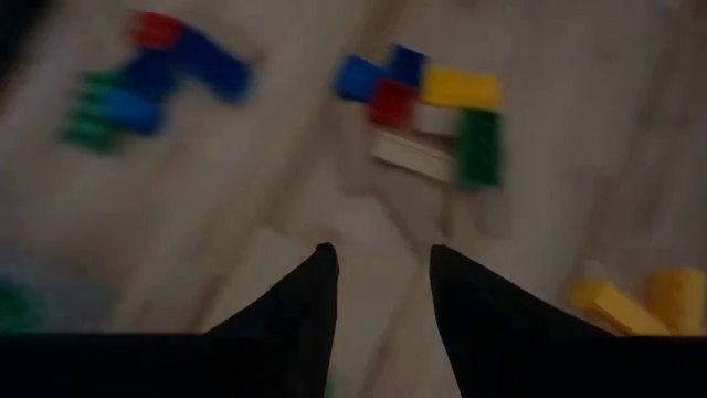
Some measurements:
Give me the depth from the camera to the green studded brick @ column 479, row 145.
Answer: 28.4 cm
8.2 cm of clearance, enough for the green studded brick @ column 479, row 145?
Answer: yep
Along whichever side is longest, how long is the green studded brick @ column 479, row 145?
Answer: 6.3 cm
